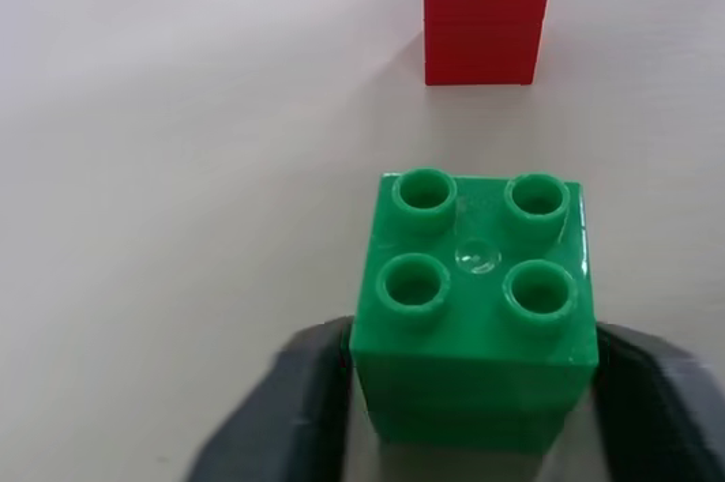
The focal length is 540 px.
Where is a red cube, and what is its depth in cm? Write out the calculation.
Position in the image: (487, 31)
Edges: (424, 30), (541, 30)
Apparent size = 541 - 424 = 117 px
True size: about 3.1 cm
Distance = focal length * true size / apparent size = 540 * 3.1 / 117 = 14.3 cm
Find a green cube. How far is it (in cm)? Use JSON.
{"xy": [474, 304], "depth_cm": 7.9}
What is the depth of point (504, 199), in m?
0.09
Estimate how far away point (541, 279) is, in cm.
7.8
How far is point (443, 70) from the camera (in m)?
0.15
